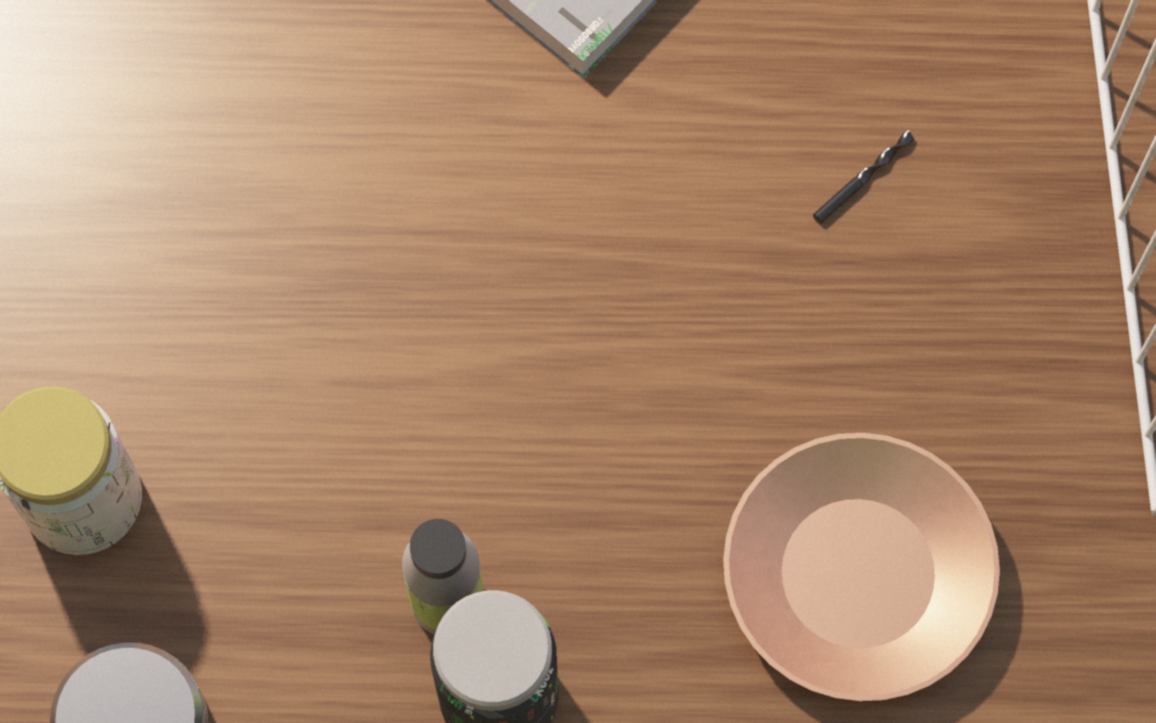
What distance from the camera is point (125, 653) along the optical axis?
1.655m

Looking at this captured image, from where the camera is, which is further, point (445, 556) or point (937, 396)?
point (937, 396)

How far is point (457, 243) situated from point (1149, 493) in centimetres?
43.1

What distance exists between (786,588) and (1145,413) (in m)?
0.235

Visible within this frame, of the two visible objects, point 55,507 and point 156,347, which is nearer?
point 55,507

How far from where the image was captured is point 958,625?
5.506 ft

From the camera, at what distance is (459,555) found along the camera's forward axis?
1.581 meters

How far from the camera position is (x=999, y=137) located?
5.867 ft

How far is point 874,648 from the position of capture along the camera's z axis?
1.686 metres

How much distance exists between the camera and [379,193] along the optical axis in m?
1.778

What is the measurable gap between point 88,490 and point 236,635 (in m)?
0.138

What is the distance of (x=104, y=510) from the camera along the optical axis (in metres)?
1.647

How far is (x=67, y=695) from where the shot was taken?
5.406 ft

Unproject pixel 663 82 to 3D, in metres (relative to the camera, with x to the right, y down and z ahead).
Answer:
(0.052, -0.169, 1.800)

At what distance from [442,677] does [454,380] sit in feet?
0.785

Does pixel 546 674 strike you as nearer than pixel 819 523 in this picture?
Yes

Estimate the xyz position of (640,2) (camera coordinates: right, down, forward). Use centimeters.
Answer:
(3.8, -21.7, 179.7)
